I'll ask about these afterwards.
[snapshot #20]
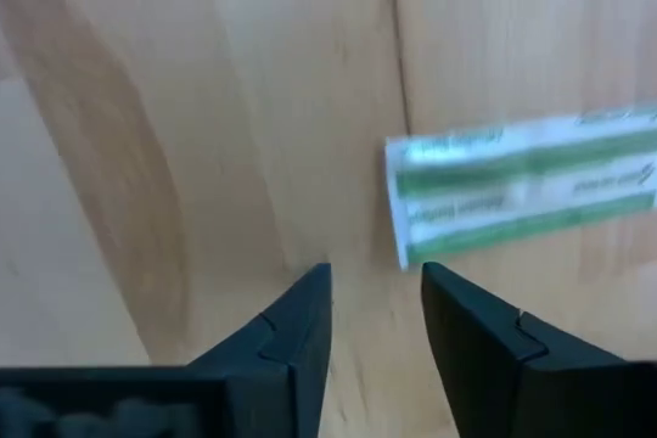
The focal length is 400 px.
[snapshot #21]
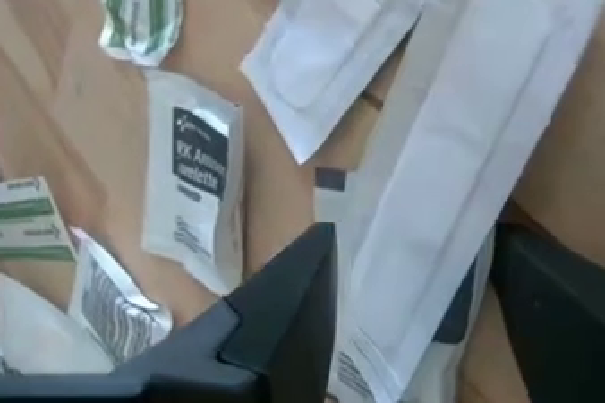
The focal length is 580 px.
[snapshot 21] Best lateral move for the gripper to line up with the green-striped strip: left.
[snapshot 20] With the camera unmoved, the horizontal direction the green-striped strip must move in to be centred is left.
